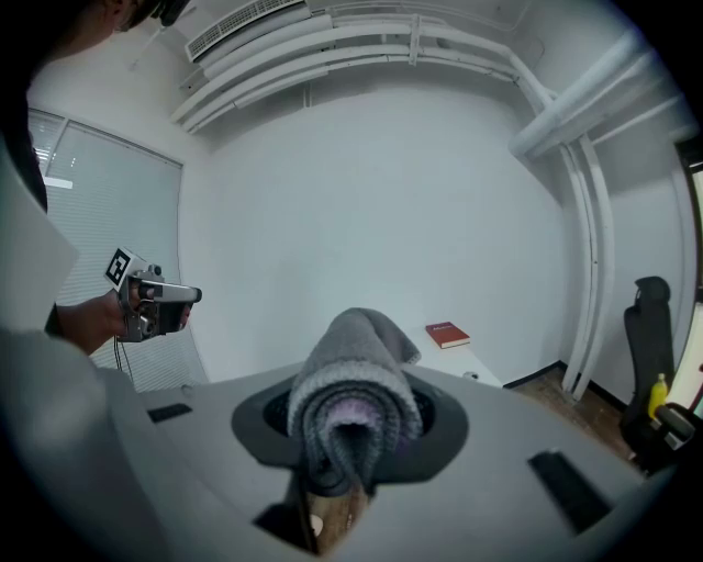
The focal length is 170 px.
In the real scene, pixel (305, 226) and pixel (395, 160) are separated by 0.767 meters, point to point.
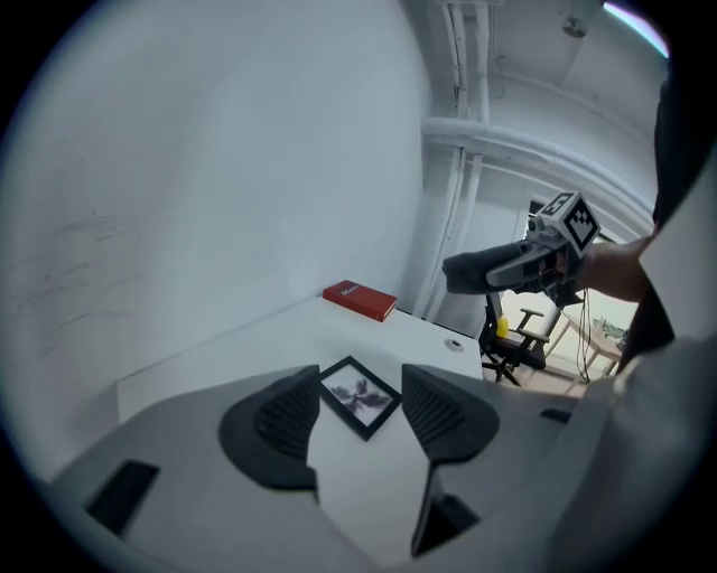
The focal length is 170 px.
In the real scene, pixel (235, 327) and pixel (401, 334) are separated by 0.480 meters, point to point.
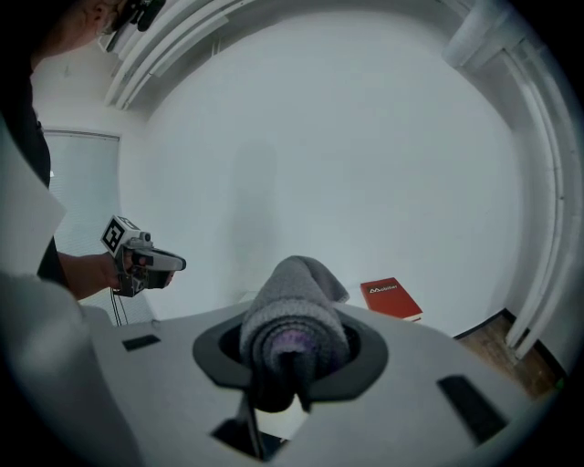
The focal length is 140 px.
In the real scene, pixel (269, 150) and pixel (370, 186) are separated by 0.499 meters, point to point.
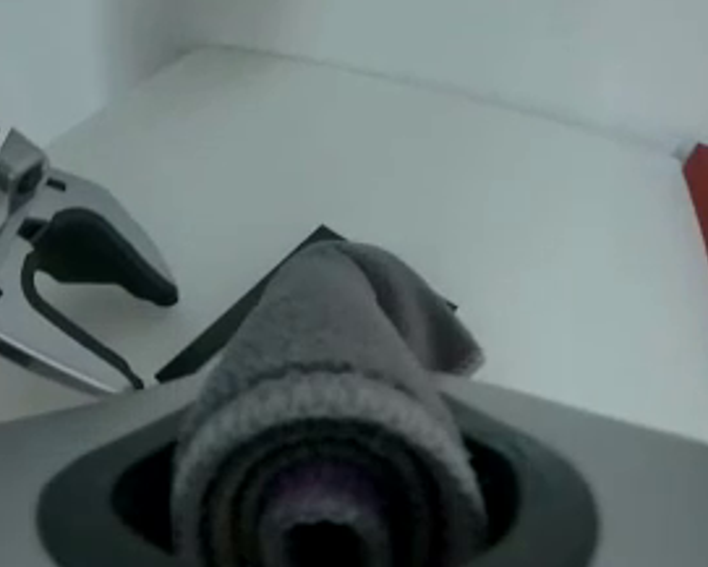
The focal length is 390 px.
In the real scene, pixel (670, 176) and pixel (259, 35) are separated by 0.524 meters, point to point.
